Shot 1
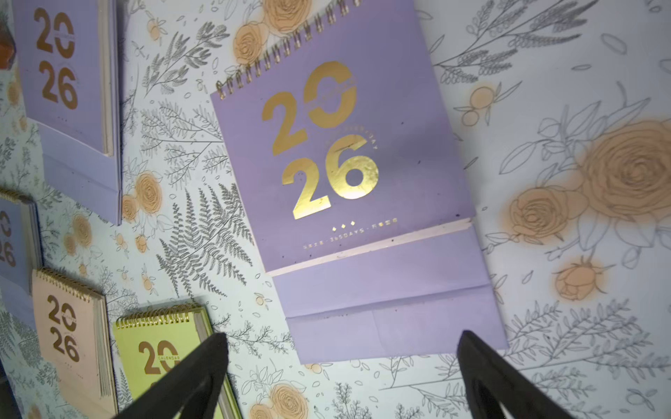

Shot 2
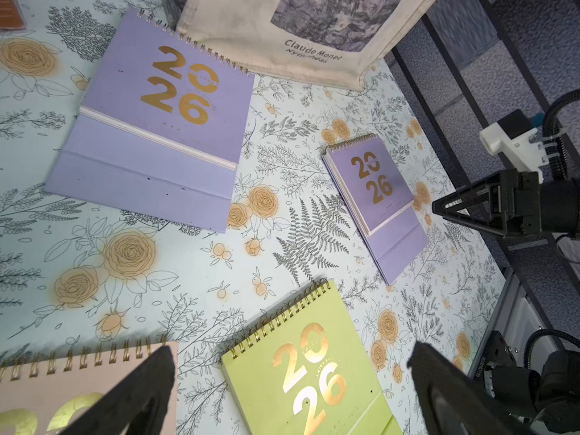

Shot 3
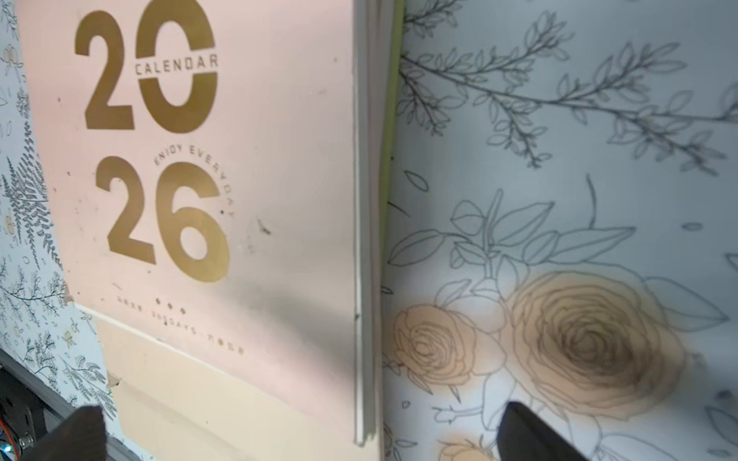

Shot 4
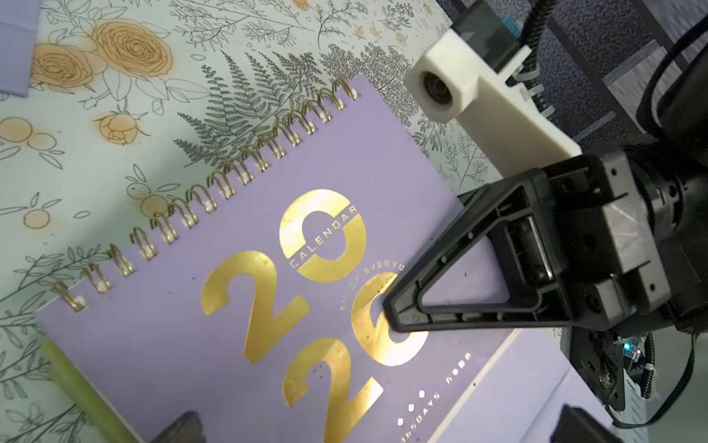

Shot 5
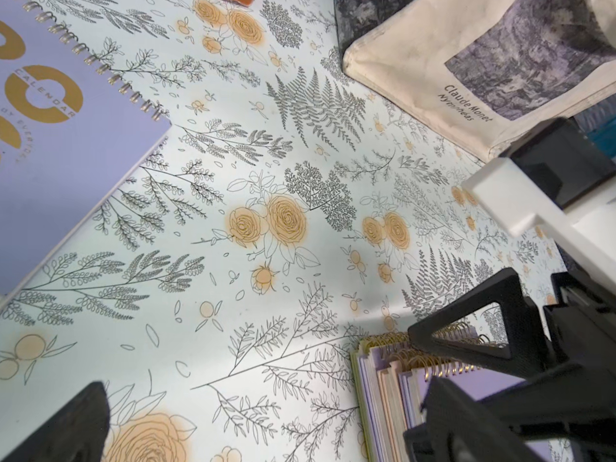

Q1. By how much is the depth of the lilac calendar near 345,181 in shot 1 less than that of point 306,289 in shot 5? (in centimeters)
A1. 9.8 cm

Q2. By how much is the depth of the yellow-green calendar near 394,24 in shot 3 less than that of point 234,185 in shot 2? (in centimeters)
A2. 18.0 cm

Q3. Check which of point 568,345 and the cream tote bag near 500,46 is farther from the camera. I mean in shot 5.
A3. The cream tote bag near 500,46

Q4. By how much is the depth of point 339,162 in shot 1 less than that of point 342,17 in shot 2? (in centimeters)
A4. 15.1 cm

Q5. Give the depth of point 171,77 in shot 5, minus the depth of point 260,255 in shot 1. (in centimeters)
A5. 3.6 cm

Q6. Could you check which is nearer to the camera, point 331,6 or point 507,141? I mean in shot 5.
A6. Point 331,6

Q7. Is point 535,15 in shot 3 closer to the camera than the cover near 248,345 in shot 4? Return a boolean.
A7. True

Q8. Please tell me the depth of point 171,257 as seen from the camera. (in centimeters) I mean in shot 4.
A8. 13.7 cm

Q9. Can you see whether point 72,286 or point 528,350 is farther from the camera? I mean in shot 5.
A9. Point 528,350

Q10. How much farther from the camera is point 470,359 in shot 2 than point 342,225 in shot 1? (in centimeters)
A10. 24.9 cm

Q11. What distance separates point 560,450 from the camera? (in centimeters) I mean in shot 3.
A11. 9.2 cm

